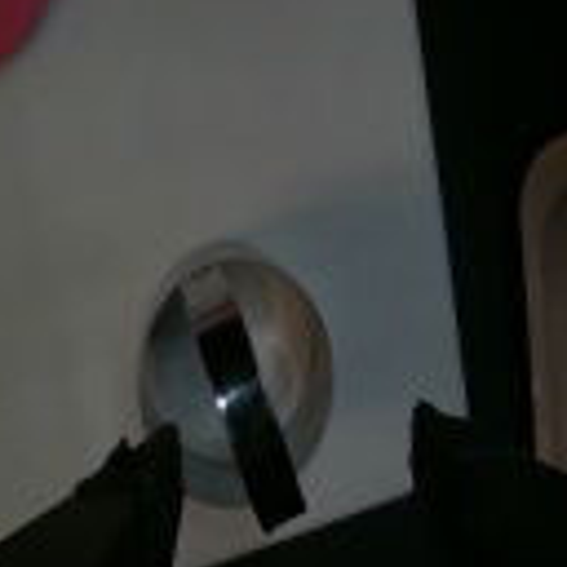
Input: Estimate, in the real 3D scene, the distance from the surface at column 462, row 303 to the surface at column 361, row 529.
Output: About 7.0cm, straight-line.
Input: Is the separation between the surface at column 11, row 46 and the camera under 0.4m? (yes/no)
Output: Yes
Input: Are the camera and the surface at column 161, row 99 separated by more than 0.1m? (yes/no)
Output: Yes
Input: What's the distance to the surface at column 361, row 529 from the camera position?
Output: Around 24.7cm.
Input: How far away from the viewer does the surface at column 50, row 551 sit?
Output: Its depth is about 9.0cm.
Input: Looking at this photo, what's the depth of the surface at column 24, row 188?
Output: 21.7cm.
